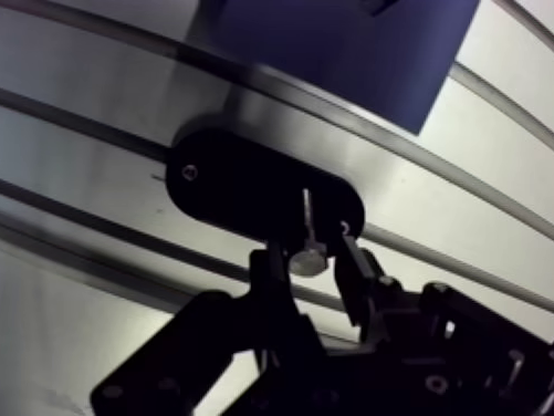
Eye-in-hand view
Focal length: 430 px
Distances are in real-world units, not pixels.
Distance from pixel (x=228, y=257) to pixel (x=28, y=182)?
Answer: approx. 0.117 meters
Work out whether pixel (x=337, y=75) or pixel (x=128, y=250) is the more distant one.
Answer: pixel (x=128, y=250)
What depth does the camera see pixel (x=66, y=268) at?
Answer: approx. 0.212 meters
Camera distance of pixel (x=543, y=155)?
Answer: approx. 0.224 meters
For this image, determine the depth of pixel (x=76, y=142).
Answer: approx. 0.193 meters
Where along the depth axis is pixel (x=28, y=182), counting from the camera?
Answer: approx. 0.197 meters
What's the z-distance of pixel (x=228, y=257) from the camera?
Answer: approx. 0.228 meters
